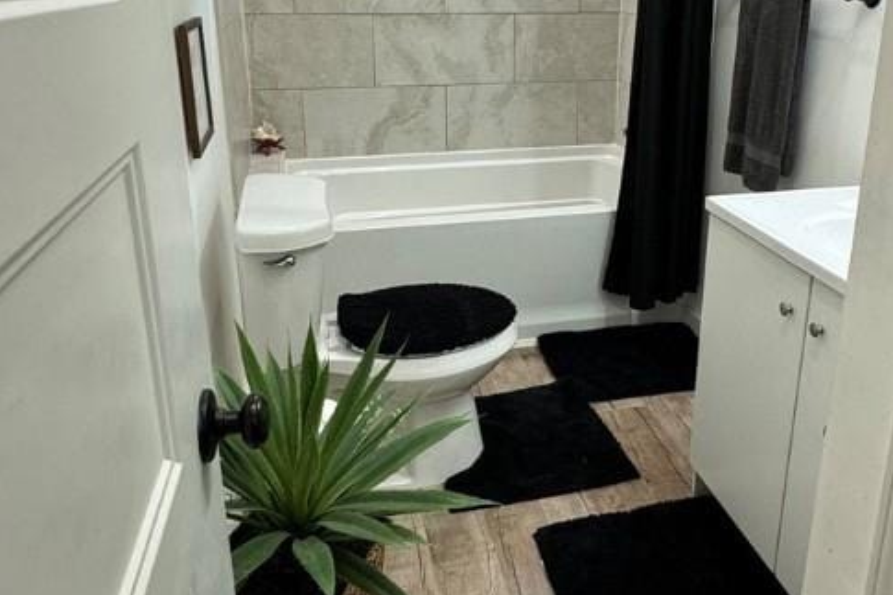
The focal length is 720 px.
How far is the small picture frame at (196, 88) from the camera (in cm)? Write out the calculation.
Edge pixels: (187, 20), (202, 156)
Physical size ≈ 29.5 cm
Size in pixels = sqrt((202 - 187)^2 + (156 - 20)^2) = 137 px
Distance = focal length * physical size / size in pixels = 720 * 29.5 / 137 = 155.0 cm
